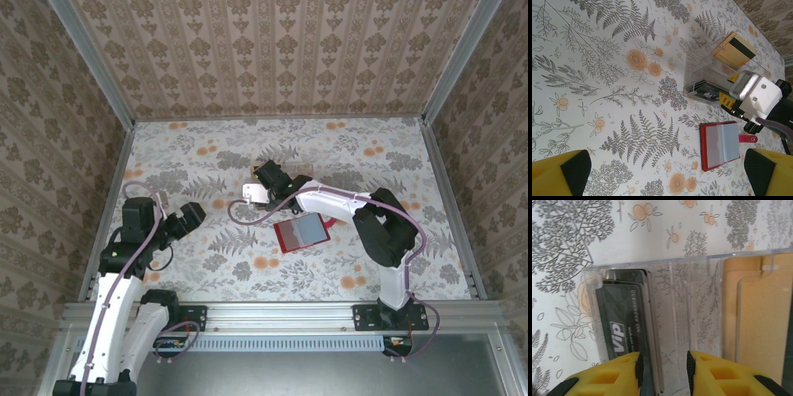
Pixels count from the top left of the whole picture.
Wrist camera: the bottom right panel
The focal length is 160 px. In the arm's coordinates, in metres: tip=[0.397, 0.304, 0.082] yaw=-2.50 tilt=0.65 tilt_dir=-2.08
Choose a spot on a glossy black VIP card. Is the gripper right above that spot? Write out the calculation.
Glossy black VIP card: pixel (623, 318)
Where the gripper would land: (657, 352)
Error right in the picture ≈ -0.013 m
Error up in the picture ≈ 0.020 m
Picture right, in the arm's axes = (cos(yaw), sin(yaw)) = (cos(-2.50), sin(-2.50)) = (-0.801, -0.598)
Picture up, in the arm's axes = (-sin(yaw), cos(yaw)) = (0.598, -0.801)
Move = error right × picture right + error up × picture up = -0.013 × (-0.801, -0.598) + 0.020 × (0.598, -0.801) = (0.022, -0.008) m
New position = tip + move = (0.397, 0.304) + (0.022, -0.008) = (0.419, 0.296) m
Length of the move = √(0.022² + (-0.008)²) = 0.023 m
Lined up (within 0.02 m)? 0.023 ≥ 0.02, so no
